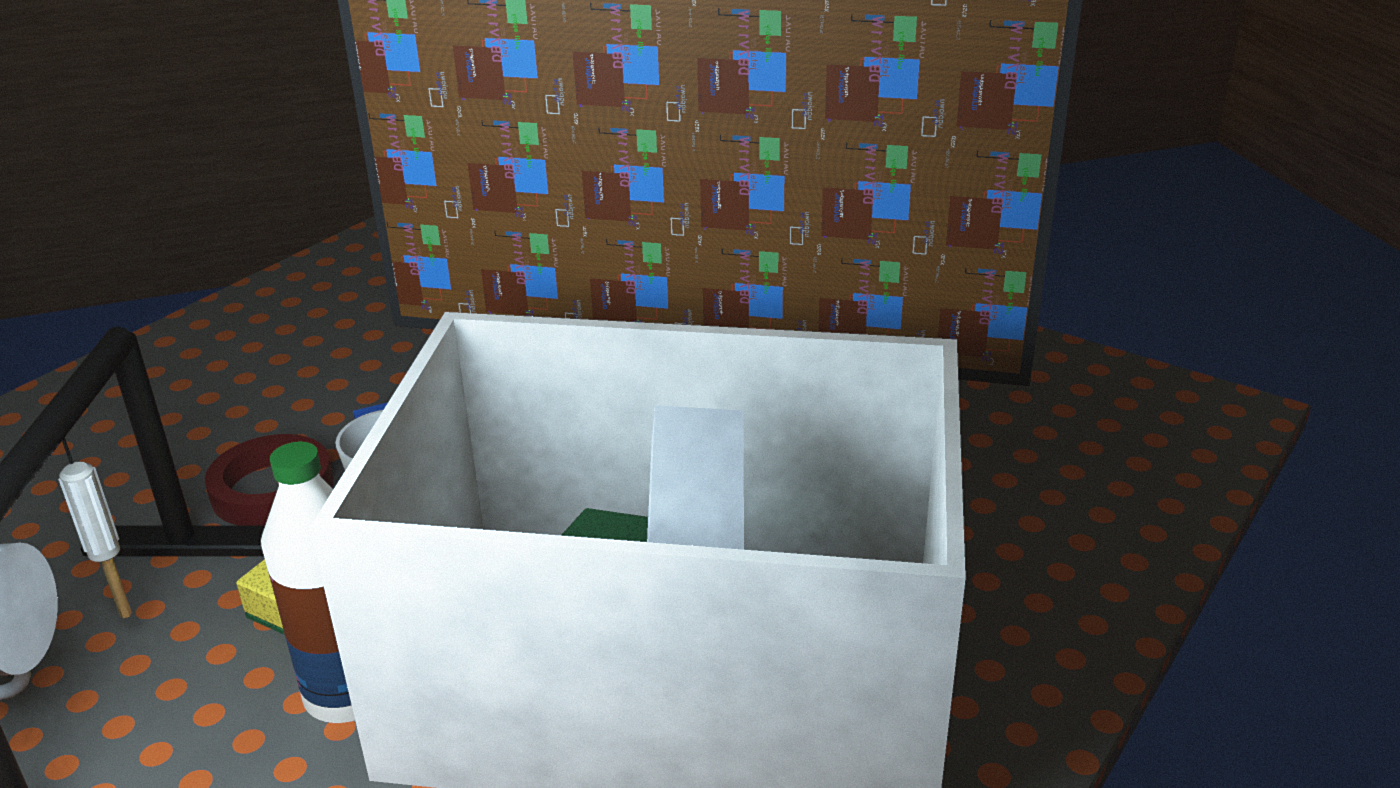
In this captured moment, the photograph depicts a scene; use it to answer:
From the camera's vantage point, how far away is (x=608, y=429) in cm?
101.1

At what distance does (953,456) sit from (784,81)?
316 millimetres

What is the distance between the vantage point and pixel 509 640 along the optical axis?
797 mm

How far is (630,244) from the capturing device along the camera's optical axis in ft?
3.46

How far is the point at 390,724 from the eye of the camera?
85.5cm

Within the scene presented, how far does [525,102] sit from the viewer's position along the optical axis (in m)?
1.01

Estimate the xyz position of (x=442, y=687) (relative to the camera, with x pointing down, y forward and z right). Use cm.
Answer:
(18.6, 82.9, -16.3)

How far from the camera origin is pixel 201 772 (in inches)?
35.39

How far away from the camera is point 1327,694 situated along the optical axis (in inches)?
82.88

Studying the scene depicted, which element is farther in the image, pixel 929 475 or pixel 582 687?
pixel 929 475

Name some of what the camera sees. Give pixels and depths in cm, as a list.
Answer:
- monitor [720,162]: 99.9 cm

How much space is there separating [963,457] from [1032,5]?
44.1 cm

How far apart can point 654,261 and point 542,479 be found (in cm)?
19.8

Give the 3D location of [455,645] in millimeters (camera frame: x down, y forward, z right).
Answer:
(155, 806, -151)

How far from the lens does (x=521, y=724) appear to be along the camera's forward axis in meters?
0.84

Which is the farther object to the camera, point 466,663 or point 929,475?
point 929,475

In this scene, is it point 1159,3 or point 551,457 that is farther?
point 1159,3

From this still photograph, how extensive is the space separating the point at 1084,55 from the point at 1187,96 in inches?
16.05
